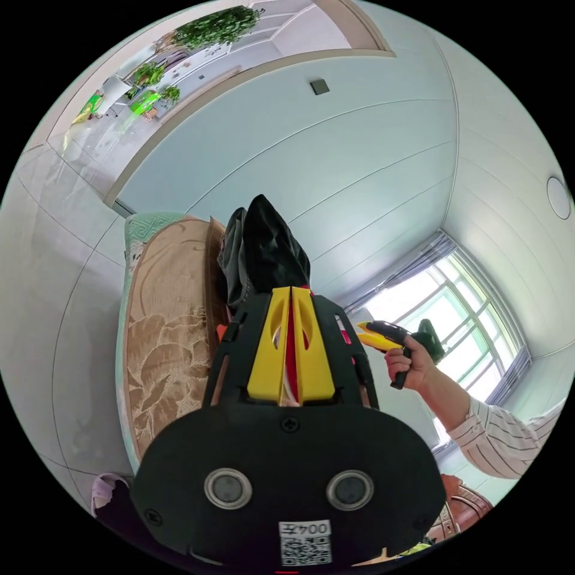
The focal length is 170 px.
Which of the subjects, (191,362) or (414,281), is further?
(414,281)

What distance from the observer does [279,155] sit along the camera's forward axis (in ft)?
4.693

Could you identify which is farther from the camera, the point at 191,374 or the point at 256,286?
the point at 256,286

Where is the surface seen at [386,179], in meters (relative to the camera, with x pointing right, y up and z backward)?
(1.442, 1.678, -1.945)

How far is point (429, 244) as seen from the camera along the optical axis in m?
3.081

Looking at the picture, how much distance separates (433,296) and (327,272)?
243.6 centimetres

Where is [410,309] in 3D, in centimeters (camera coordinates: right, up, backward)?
(256.1, -36.7, -302.3)

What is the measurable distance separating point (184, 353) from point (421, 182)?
3717 millimetres

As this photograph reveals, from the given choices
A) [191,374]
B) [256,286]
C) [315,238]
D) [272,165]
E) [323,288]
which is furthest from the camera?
[323,288]

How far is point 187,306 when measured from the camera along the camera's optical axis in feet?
1.271

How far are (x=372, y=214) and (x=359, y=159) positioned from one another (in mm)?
970

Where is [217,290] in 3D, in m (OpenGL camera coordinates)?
(-0.217, 0.007, -0.485)

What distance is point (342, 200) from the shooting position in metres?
2.095

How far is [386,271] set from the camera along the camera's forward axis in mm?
3434

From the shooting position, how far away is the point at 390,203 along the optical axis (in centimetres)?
229.1

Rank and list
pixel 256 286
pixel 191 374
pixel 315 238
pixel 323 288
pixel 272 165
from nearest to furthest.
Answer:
pixel 191 374, pixel 256 286, pixel 272 165, pixel 315 238, pixel 323 288

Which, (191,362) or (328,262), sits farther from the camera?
(328,262)

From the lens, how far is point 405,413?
2.190 m

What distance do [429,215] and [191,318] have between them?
4.308 m

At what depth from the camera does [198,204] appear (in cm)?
153.2

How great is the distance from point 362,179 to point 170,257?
2459mm

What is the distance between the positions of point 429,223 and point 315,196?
2984mm

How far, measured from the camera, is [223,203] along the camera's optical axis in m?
1.637
